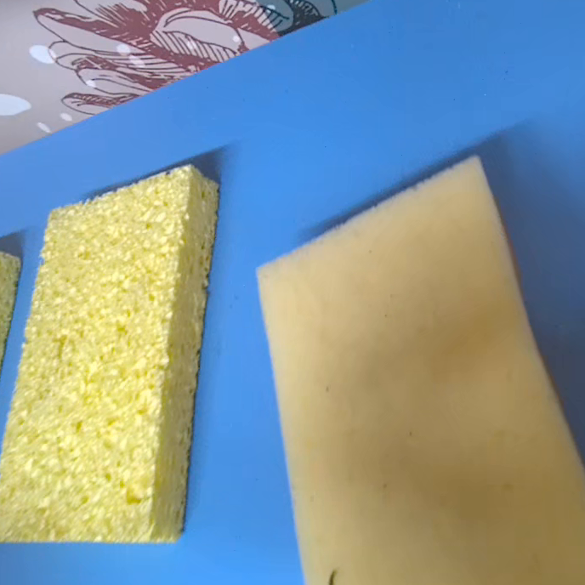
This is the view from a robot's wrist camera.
[request] If the camera had to face the pale yellow sponge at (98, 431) squarely, which way would it rotate, right or left?
[reply] left
[request] If the pale yellow sponge gets towed away from the middle of the image, which side goes first, right or left?
[reply] left
